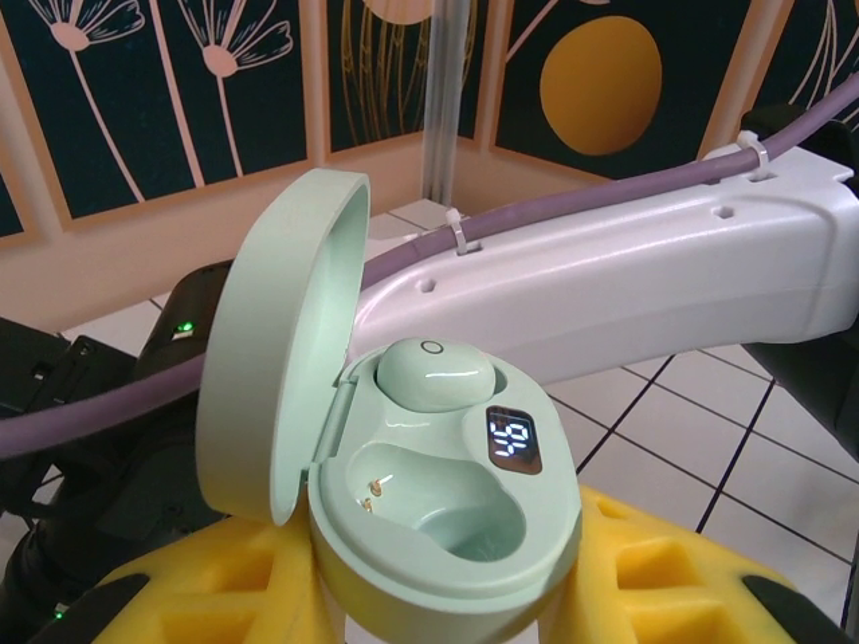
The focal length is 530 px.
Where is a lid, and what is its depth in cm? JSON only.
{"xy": [282, 328], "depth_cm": 5.7}
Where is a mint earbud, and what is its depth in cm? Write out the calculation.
Pixel: (431, 376)
Edge pixels: (377, 371), (495, 381)
Apparent size = √((495 − 377)² + (381 − 371)²) = 118 px
True size ≈ 2.1 cm
Distance from the camera = focal length × true size ÷ apparent size = 530 × 2.1 ÷ 118 = 9.4 cm
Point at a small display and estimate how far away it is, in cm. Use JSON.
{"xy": [512, 432], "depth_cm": 8.7}
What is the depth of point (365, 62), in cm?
75.1
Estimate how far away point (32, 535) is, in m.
0.21
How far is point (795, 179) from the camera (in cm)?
16.5
